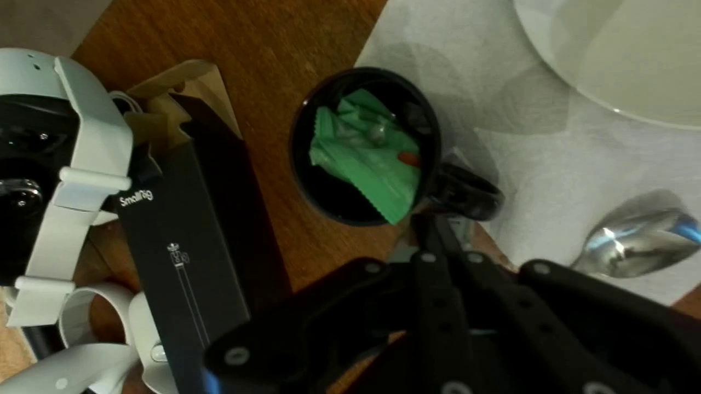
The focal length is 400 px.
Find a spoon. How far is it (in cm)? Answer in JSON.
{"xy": [637, 244], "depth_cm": 23.8}
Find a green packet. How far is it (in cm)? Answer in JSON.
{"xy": [365, 162], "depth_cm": 21.4}
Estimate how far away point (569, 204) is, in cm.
26.4
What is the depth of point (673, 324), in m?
0.10
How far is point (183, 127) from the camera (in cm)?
27.6
